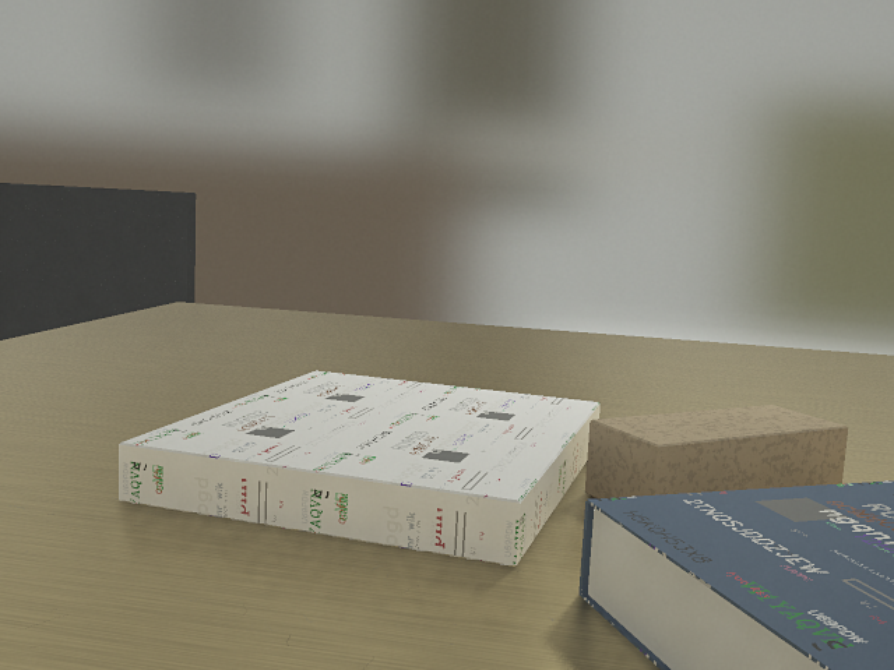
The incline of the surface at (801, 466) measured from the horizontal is 90°.
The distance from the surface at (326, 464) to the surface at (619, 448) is 13 cm.
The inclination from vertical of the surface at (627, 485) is 0°.
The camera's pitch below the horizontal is 8°.
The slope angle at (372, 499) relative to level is 90°.
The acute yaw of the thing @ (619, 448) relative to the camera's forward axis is 62°.
